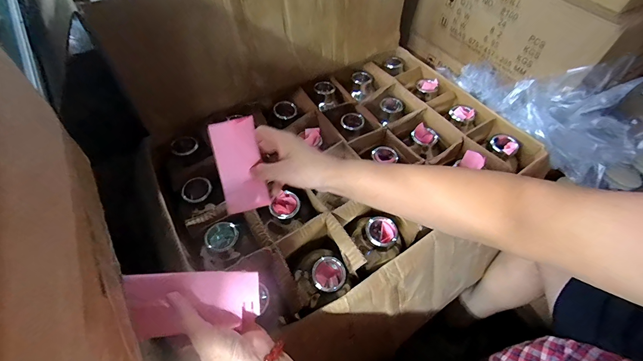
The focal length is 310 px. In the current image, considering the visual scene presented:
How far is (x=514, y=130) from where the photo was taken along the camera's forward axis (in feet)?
2.12

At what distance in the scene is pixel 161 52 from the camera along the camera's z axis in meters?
0.56

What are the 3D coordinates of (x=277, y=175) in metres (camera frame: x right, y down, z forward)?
(-0.054, -0.006, 0.387)

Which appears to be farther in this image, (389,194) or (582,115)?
(582,115)

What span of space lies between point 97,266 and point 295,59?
55.6 centimetres

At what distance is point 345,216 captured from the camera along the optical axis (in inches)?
21.09

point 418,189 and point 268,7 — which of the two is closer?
point 418,189

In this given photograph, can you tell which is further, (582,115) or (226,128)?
(582,115)

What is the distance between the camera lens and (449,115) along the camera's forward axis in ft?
2.27

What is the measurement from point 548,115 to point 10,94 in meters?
0.80

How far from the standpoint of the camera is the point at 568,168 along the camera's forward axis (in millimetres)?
605

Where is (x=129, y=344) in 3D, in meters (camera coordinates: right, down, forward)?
(-0.148, 0.127, 0.242)

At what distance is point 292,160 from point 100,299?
22.4 centimetres

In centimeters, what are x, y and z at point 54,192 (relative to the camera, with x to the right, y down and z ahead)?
(-19.9, 0.9, 23.4)

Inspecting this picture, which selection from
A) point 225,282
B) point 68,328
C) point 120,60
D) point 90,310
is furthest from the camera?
point 120,60

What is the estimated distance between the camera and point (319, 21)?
26.27 inches

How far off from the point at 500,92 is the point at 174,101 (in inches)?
26.44

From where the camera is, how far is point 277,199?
53.5 cm

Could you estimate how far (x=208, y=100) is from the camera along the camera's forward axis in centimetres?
63.1

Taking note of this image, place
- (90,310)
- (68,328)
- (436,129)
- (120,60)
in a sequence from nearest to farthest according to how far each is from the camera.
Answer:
(68,328) < (90,310) < (120,60) < (436,129)

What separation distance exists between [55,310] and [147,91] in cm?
51.1

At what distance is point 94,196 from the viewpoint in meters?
0.34

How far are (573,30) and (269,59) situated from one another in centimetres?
57.7
